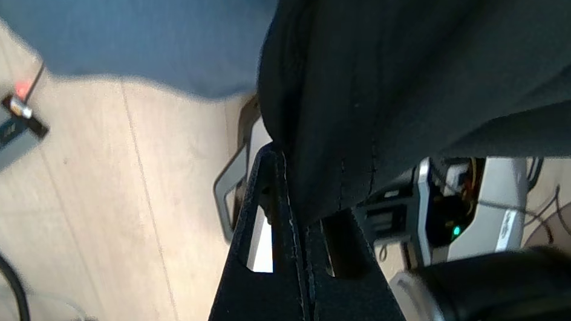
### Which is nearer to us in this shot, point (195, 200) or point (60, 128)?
point (60, 128)

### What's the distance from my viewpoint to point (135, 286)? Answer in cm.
104.0 centimeters

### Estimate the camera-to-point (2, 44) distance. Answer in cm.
67.9 centimeters

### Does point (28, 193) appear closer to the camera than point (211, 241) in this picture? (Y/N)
Y

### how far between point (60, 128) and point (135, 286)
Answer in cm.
49.0 centimeters

